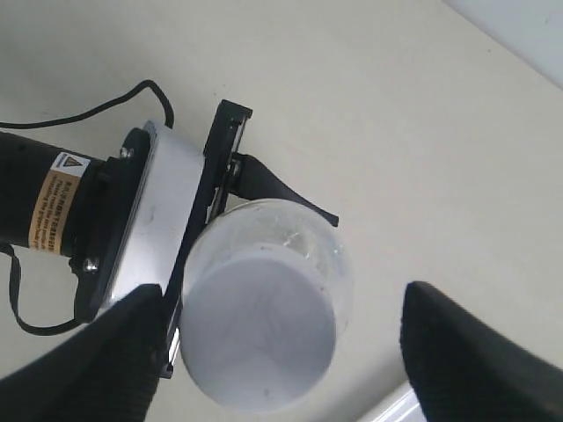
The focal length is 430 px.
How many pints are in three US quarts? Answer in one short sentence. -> Three US quarts is six pints.
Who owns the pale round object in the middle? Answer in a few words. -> Can't tell from the photo
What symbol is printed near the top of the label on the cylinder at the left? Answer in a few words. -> A warning triangle
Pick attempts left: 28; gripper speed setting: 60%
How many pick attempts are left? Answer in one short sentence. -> There are 28 pick attempts left.
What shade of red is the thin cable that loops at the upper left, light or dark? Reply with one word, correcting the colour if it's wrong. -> Black
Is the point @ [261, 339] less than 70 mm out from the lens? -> no
